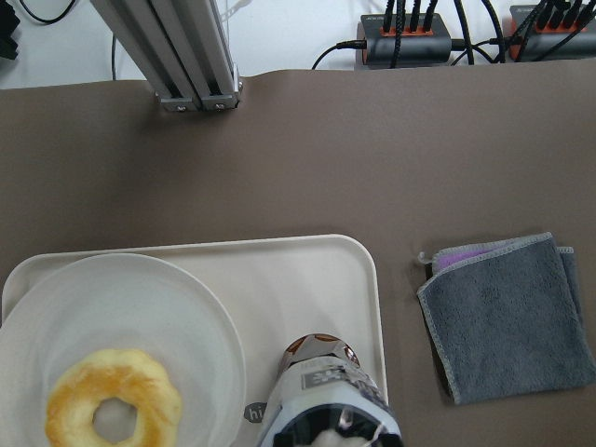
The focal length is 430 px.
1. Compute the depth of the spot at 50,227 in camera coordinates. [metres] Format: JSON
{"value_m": 0.370}
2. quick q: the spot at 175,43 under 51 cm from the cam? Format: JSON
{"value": true}
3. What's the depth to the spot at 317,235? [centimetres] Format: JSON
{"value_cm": 36.5}
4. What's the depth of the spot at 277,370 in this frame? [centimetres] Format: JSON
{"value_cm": 35.3}
